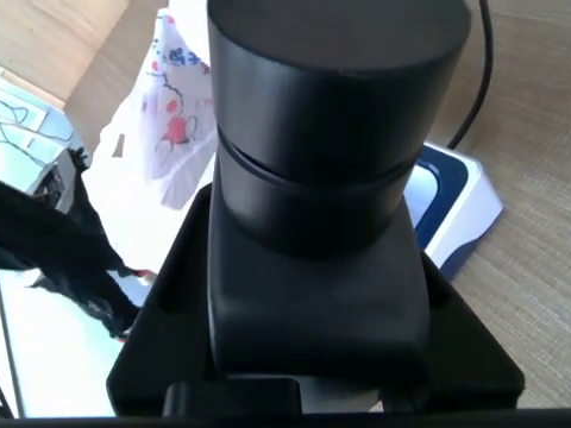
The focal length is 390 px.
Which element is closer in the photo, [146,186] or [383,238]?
[383,238]

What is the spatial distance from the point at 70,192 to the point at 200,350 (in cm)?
189.9

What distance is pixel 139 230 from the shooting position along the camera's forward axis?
0.364 metres

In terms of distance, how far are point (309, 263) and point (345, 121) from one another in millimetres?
30

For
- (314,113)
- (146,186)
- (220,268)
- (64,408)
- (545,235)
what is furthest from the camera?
(64,408)

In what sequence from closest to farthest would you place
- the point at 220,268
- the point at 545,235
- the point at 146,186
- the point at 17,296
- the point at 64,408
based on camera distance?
the point at 220,268, the point at 545,235, the point at 146,186, the point at 64,408, the point at 17,296

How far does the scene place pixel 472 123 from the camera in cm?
28.4

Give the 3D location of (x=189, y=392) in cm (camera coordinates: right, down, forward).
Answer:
(-1.5, 2.9, 6.1)

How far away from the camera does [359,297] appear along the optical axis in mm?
70

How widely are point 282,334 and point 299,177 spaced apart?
0.028m

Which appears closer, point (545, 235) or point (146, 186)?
point (545, 235)

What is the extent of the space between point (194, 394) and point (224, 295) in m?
0.016

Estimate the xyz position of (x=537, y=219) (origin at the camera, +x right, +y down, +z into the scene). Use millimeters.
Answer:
(150, 3, 246)

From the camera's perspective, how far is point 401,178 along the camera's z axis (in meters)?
0.065

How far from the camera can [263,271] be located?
70mm

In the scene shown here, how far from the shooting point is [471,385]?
7.0 cm

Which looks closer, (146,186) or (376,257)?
(376,257)

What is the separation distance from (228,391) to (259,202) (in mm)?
31

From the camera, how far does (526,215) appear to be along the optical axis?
9.83 inches

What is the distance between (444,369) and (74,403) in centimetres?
196.5

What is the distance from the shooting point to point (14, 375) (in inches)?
76.49

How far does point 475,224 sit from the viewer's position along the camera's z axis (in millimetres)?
238

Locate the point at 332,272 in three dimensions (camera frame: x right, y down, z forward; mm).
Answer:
(8, 11, 72)
